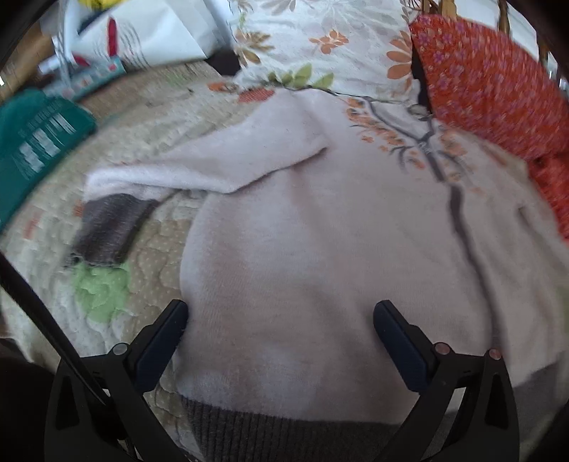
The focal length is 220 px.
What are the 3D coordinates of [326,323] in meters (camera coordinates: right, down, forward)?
(0.025, 0.047, 0.112)

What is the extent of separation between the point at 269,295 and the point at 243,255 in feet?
0.11

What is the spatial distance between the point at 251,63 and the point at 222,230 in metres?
0.47

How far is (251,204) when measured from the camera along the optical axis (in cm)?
17.2

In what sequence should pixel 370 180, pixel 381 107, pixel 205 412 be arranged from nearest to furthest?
pixel 205 412, pixel 370 180, pixel 381 107

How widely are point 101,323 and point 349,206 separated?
0.717 ft

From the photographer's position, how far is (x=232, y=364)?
0.10m

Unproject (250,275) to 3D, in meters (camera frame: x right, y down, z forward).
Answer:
(-0.019, 0.023, 0.131)

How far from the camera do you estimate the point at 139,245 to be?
0.15 metres

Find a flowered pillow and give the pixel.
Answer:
[319,39]

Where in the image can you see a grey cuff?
(106, 231)

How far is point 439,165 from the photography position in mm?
234

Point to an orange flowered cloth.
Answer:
[491, 92]

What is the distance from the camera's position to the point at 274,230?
155 millimetres

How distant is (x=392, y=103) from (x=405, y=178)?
0.922 ft

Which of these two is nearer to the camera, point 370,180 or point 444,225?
point 444,225

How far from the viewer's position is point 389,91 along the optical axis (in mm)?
341

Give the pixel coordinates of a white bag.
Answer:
(142,32)

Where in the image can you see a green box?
(32, 142)

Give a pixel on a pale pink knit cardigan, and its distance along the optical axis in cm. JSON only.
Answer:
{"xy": [319, 231], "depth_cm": 15.6}

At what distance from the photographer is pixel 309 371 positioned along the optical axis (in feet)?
0.31

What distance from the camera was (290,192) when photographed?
18.1 centimetres

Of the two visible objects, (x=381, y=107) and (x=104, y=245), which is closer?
(x=104, y=245)
